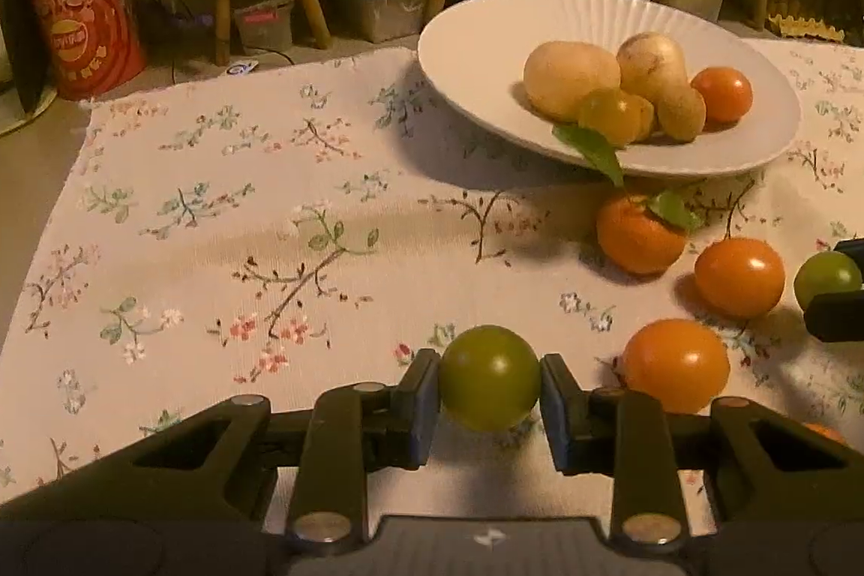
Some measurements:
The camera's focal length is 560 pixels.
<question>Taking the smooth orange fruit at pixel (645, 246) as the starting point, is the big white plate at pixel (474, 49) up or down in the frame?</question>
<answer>up</answer>
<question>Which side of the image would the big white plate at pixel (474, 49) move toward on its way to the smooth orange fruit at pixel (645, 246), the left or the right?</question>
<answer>right</answer>
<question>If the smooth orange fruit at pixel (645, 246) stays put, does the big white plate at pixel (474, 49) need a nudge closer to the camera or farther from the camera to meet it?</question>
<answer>closer</answer>
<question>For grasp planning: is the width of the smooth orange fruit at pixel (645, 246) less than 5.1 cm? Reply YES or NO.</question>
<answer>YES</answer>
